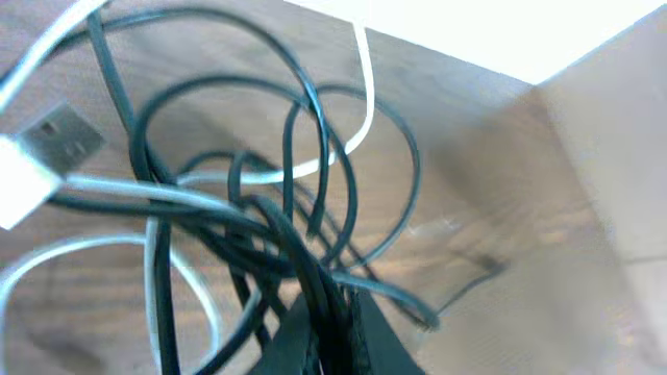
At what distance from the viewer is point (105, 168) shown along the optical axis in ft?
0.779

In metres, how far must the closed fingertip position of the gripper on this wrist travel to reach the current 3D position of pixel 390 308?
0.248

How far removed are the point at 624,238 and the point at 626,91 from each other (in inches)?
10.93

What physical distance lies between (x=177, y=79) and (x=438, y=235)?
1.039 feet

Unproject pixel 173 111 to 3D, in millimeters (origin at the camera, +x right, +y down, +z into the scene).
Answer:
(-136, -64, 281)

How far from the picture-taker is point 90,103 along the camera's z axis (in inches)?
9.78

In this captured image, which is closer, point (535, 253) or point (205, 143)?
point (205, 143)

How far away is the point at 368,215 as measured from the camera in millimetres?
352

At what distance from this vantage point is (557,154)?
2.239ft

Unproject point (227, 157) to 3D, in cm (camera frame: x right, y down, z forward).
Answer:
(-9.4, -2.6, 29.2)

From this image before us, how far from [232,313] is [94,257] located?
0.321ft

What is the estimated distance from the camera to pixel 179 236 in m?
0.248

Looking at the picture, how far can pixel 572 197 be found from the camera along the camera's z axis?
64.3 centimetres

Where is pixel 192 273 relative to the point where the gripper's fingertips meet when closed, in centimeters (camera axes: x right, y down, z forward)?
(-10.3, 2.8, 14.7)

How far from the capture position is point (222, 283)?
0.251 metres

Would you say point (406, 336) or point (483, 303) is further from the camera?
point (483, 303)

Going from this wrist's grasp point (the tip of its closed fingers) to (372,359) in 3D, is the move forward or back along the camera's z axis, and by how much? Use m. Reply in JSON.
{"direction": "back", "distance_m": 0.036}

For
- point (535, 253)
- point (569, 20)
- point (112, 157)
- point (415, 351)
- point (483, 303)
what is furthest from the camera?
point (569, 20)

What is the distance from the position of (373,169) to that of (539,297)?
302 millimetres

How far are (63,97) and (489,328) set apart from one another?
458 millimetres

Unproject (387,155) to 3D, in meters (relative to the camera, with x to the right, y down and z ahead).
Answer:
(0.061, -0.039, 0.403)

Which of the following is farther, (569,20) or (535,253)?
(569,20)

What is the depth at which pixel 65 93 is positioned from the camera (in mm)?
242

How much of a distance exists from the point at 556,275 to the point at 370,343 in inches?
21.94

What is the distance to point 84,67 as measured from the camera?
25.6 centimetres

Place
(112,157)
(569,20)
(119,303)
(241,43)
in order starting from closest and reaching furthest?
1. (119,303)
2. (112,157)
3. (241,43)
4. (569,20)

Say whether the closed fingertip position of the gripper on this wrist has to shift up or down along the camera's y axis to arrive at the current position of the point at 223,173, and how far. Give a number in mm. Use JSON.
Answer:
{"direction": "up", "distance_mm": 46}
